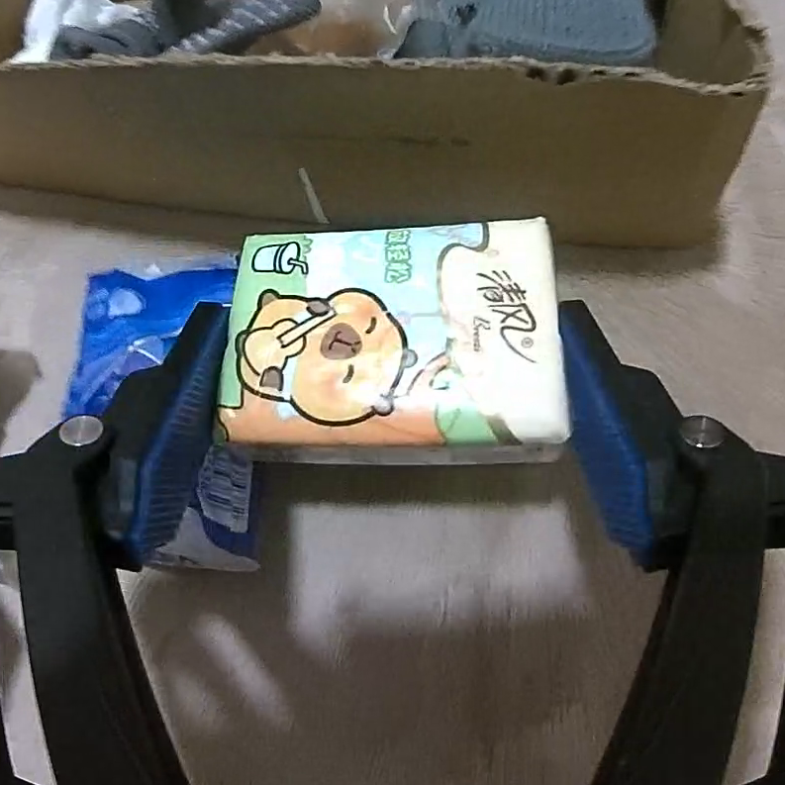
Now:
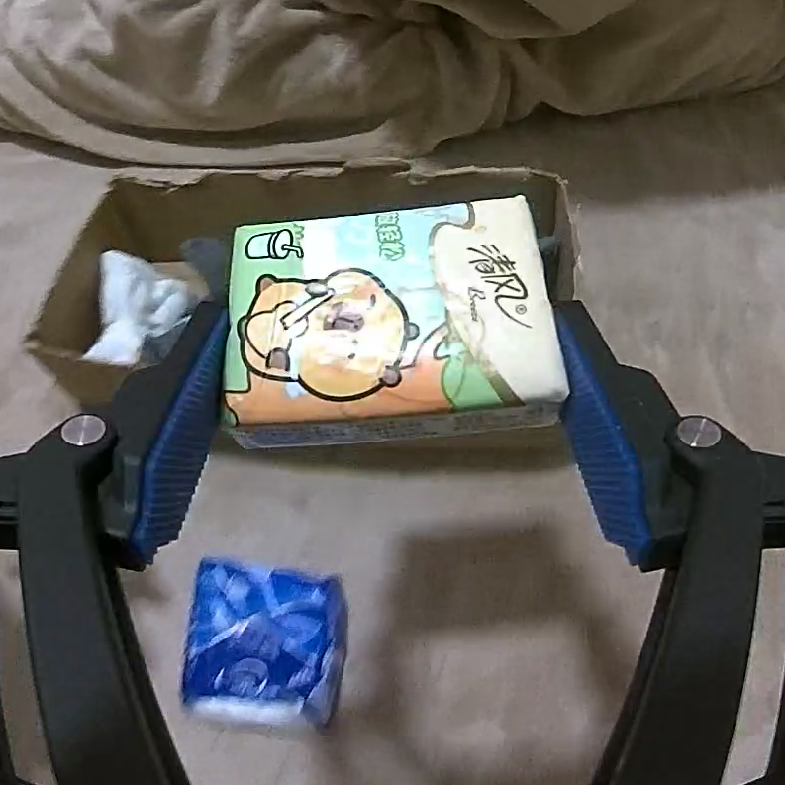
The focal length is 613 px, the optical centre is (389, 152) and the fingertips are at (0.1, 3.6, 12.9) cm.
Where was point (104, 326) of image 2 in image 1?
[25, 46]
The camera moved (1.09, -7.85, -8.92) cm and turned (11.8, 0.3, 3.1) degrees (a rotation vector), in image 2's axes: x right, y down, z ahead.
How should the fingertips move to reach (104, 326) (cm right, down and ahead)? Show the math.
Same point in image 1: (25, 46)
Lens distortion: too large to triangulate
Depth ≈ 29.2 cm
Right of the camera ≈ -15.2 cm
Down from the camera ≈ 9.3 cm
Offset = (right, down, depth) - fingertips = (-15.2, 9.3, 29.2) - (0.1, 3.6, 12.9) = (-15.3, 5.7, 16.3) cm
Would closing now pinch that exact spot? no
